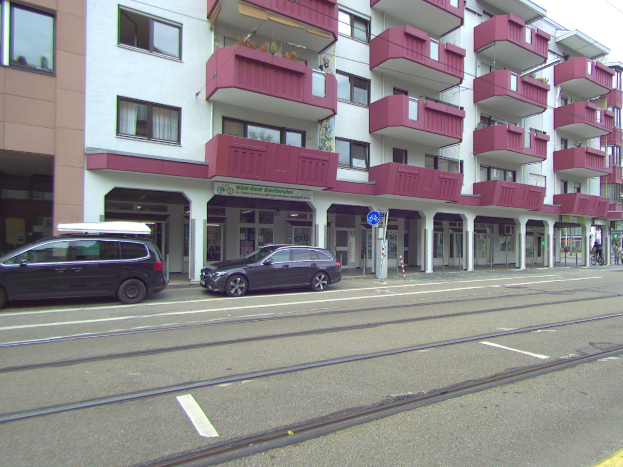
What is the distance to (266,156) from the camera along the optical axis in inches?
540

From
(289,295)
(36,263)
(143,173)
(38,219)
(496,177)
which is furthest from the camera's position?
(496,177)

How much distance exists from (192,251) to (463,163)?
15.0m

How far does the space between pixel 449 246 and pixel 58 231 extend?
73.0 feet

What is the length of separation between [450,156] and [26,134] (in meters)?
18.0

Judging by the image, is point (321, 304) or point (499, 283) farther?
point (499, 283)

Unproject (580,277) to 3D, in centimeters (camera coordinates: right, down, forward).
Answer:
(1163, 181, 1663)

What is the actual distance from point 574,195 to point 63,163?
2725 centimetres

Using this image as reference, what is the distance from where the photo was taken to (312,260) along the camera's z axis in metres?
13.1

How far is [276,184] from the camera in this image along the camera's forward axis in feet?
50.6

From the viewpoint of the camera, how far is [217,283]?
11.5 m

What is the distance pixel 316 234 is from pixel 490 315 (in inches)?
366

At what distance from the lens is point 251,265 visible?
1195 cm

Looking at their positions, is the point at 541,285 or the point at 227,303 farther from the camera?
the point at 541,285

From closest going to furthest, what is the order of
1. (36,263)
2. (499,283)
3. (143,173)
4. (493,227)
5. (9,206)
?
(36,263) < (143,173) < (499,283) < (9,206) < (493,227)

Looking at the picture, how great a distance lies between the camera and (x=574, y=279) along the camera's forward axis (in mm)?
15589

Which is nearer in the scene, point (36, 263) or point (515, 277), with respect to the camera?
point (36, 263)

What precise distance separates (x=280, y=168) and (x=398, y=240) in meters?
12.2

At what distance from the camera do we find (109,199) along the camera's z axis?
53.0ft

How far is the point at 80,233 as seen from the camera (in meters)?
10.3

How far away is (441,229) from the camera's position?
26.1 metres

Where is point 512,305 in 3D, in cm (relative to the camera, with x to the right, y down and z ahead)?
(479, 164, 923)

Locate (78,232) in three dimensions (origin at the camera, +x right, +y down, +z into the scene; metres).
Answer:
(-6.90, -0.04, 12.05)
